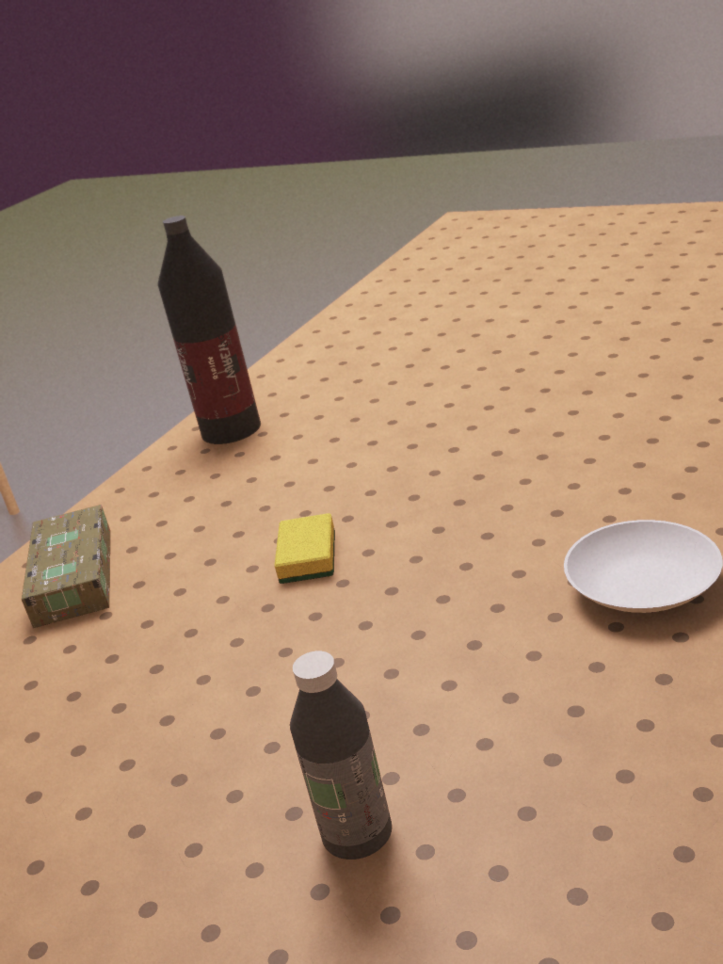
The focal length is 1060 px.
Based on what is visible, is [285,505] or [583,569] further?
[285,505]

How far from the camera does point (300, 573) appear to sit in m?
1.15

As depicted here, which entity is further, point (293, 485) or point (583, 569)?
point (293, 485)

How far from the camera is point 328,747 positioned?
2.459 ft

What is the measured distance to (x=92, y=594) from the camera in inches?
45.76

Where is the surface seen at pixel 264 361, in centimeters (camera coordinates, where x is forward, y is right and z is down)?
(173.9, -16.0, -19.9)

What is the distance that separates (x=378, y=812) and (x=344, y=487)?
0.57 m

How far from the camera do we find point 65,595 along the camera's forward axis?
3.793ft

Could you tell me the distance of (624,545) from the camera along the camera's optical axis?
107.6cm

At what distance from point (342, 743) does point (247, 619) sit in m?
0.37

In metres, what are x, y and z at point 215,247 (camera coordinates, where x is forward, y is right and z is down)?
(4.865, -0.675, -1.082)

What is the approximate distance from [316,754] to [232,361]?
2.594ft

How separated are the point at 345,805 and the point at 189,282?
808 millimetres

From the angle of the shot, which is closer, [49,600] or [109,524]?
[49,600]

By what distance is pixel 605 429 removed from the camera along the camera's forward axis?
1.32m

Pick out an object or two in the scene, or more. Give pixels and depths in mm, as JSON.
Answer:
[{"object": "bottle", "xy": [338, 761], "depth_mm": 757}, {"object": "box", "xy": [68, 567], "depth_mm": 1188}]

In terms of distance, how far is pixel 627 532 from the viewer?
3.542 ft

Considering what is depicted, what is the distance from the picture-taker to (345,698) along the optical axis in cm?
75.7
